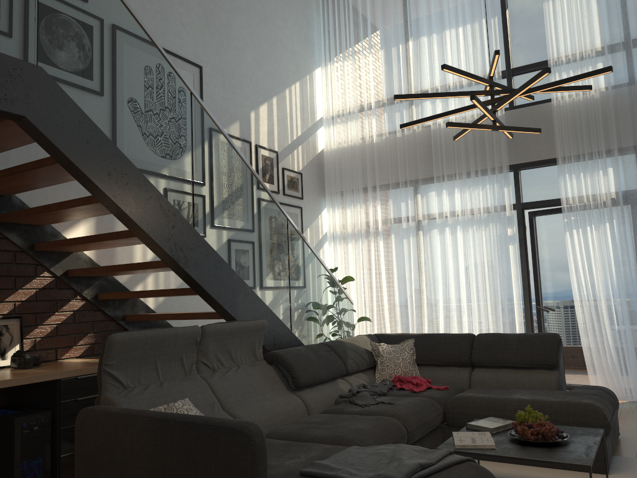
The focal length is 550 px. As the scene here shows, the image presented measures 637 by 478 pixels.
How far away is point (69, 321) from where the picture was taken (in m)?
3.97

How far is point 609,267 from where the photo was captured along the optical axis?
210 inches

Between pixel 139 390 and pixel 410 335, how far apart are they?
267 cm

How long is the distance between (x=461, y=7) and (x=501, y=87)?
383cm

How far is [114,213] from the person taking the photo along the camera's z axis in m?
3.02

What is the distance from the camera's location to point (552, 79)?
227 inches

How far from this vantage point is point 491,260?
20.0 ft

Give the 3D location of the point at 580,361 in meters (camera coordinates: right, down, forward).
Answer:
(2.78, 1.30, 5.86)

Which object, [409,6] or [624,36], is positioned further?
[409,6]

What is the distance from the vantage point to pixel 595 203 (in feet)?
18.0

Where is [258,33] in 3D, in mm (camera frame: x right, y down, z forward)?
(-686, -2343, 6306)

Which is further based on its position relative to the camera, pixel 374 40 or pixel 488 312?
pixel 374 40

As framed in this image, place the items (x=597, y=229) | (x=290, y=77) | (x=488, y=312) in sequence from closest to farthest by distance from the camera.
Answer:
1. (x=597, y=229)
2. (x=488, y=312)
3. (x=290, y=77)

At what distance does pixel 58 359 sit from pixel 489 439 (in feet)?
9.56

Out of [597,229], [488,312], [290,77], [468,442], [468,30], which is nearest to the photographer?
[468,442]

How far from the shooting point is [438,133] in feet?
21.1

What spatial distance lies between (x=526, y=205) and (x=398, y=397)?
322cm

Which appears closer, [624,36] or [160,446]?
[160,446]

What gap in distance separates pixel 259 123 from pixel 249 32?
3.36ft

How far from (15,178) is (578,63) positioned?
17.2ft

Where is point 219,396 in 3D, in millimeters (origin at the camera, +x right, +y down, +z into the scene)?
(-564, 892, 3134)

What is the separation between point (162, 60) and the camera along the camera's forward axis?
3388 millimetres

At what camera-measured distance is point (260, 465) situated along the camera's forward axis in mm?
2060
